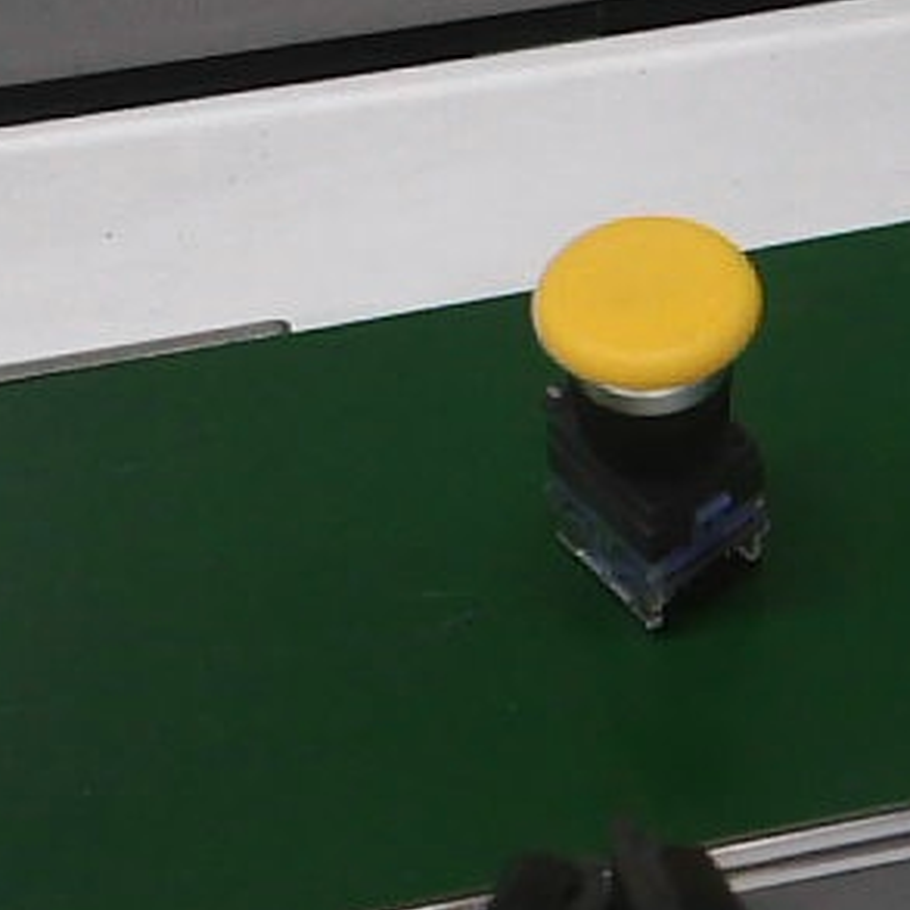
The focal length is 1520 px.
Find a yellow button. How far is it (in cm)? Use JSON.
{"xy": [647, 305], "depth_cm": 24.7}
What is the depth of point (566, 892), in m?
0.108
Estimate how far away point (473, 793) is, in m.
0.288
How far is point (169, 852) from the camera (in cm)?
28.5
